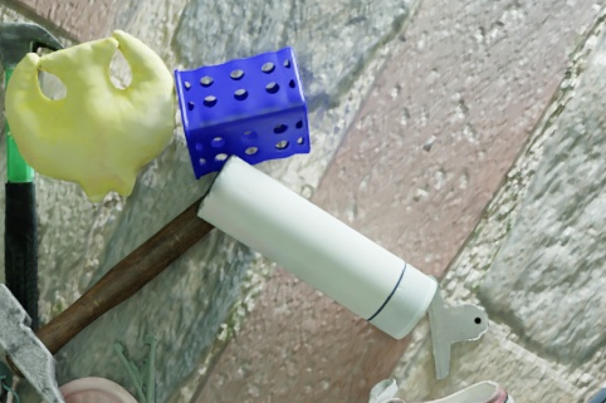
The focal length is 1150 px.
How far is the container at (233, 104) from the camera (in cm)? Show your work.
Opposite edges: (182, 126), (304, 97)
Actual size across the view: about 11.9 cm
Apparent size = sqrt((304 - 182)^2 + (126 - 97)^2) = 125 px
Depth = focal length * actual size / apparent size = 1150 * 11.9 / 125 = 109.5 cm
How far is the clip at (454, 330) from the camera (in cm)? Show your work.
Opposite edges: (439, 291), (439, 380)
Actual size across the view: about 8.4 cm
Apparent size = 380 - 291 = 89 px
Depth = focal length * actual size / apparent size = 1150 * 8.4 / 89 = 108.5 cm
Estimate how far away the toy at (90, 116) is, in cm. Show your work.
Opposite edges: (5, 115), (177, 115)
Actual size across the view: about 16.4 cm
Apparent size = 177 - 5 = 172 px
Depth = focal length * actual size / apparent size = 1150 * 16.4 / 172 = 109.7 cm
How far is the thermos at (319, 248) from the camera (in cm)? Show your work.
Opposite edges: (214, 184), (425, 316)
Actual size across the view: about 23.3 cm
Apparent size = sqrt((425 - 214)^2 + (316 - 184)^2) = 249 px
Depth = focal length * actual size / apparent size = 1150 * 23.3 / 249 = 107.6 cm
